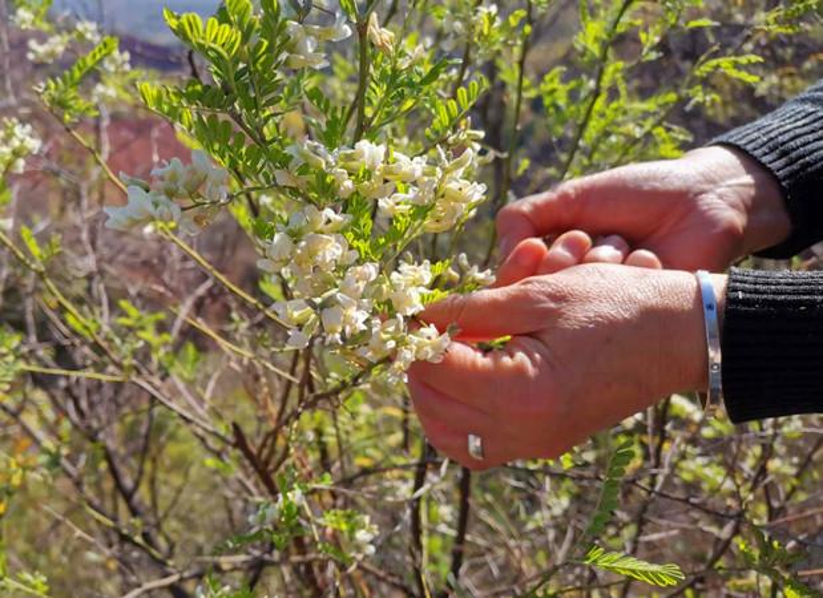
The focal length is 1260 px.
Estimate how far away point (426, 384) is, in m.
0.560
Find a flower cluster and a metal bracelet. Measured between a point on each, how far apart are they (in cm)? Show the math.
Flower cluster: pixel (395, 180), depth ≈ 45.9 cm
Metal bracelet: pixel (711, 343), depth ≈ 54.8 cm
Difference in the image plane ≈ 15.1 cm
Depth difference = 54.8 − 45.9 = 8.9 cm
Distance = √(difference in the image plane² + depth difference²) = √(15.1² + 8.9²) = 17.5 cm
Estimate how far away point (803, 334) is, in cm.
55.4
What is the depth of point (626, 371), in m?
0.538
